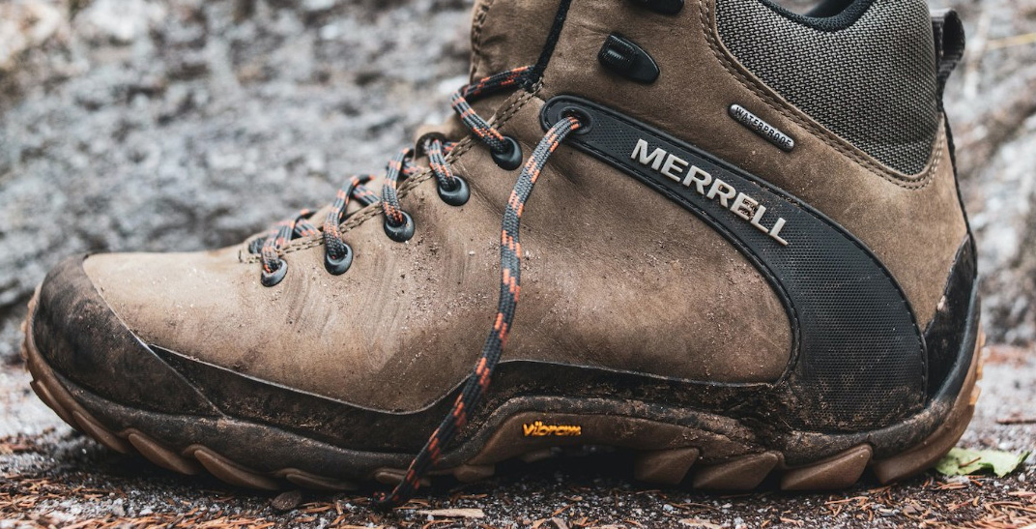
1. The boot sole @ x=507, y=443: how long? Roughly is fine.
approx. 29 cm
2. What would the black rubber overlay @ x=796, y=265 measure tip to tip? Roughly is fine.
approx. 15 cm
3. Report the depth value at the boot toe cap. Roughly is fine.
approx. 29 cm
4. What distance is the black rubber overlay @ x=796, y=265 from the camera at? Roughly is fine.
approx. 30 cm
